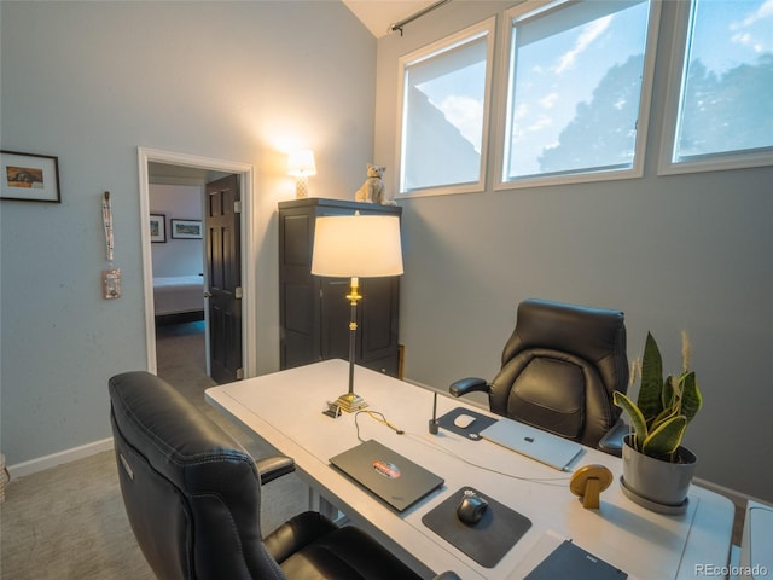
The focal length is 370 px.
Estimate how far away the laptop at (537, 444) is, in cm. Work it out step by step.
Endpoints: (486, 427), (576, 458)
True size ~ 32.5 cm
Size in pixels = sqrt((576 - 486)**2 + (458 - 427)**2) = 95 px
Depth = focal length * true size / size in pixels = 370 * 32.5 / 95 = 126.6 cm
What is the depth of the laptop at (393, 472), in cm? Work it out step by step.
Endpoints: (329, 460), (444, 482)
True size ~ 33.7 cm
Size in pixels = sqrt((444 - 329)**2 + (482 - 460)**2) = 117 px
Depth = focal length * true size / size in pixels = 370 * 33.7 / 117 = 106.6 cm
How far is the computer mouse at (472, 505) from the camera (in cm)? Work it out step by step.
Endpoints: (478, 494), (463, 523)
True size ~ 7.9 cm
Size in pixels = sqrt((478 - 463)**2 + (523 - 494)**2) = 33 px
Depth = focal length * true size / size in pixels = 370 * 7.9 / 33 = 88.6 cm
